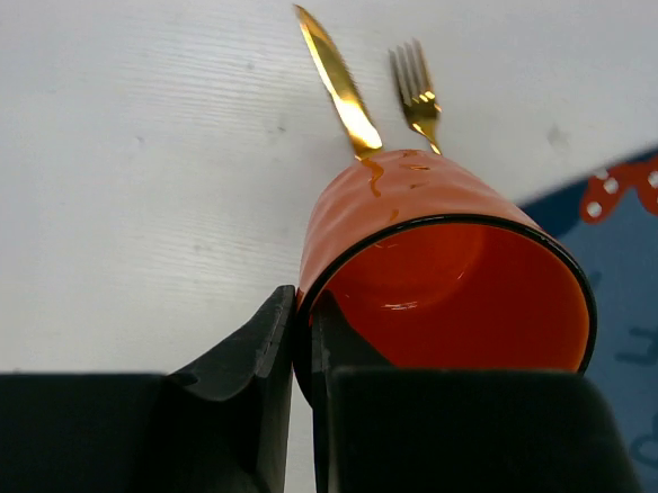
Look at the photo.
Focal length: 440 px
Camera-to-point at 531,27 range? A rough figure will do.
28 centimeters
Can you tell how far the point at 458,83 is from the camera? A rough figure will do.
29 centimeters
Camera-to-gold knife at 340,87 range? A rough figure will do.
29 centimeters
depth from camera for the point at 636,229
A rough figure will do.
33 centimeters
